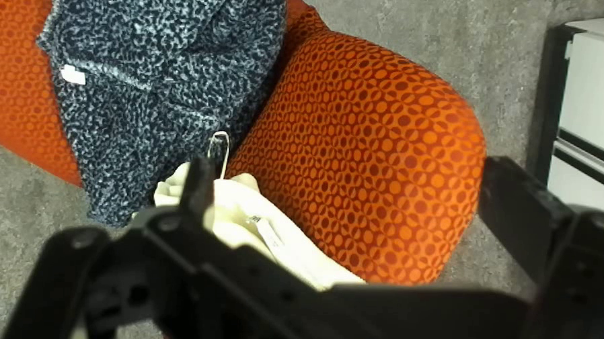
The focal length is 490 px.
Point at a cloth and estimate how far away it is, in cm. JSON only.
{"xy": [162, 35], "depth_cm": 68.9}
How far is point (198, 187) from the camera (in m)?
0.134
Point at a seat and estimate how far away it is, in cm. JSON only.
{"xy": [359, 151], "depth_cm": 53.2}
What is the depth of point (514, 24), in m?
1.467
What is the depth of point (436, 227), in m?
0.476
